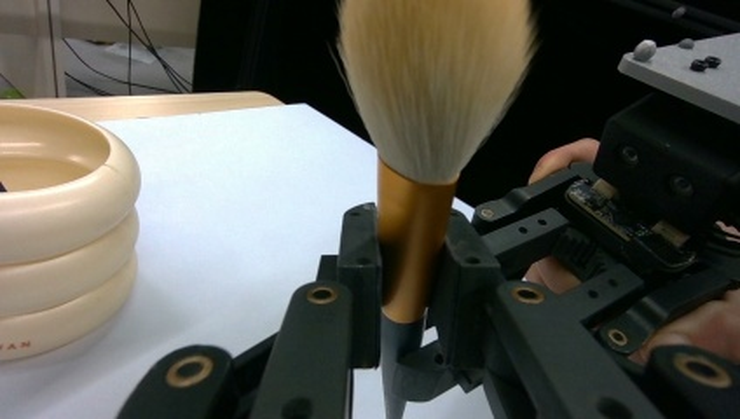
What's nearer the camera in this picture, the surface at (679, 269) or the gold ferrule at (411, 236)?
gold ferrule at (411, 236)
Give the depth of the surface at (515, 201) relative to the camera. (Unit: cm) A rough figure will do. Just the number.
16
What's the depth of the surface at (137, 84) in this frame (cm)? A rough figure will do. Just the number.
182
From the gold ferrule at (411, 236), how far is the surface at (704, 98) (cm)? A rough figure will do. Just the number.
10
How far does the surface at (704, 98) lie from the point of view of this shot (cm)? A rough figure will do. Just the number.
11
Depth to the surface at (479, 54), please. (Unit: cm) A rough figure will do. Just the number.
6
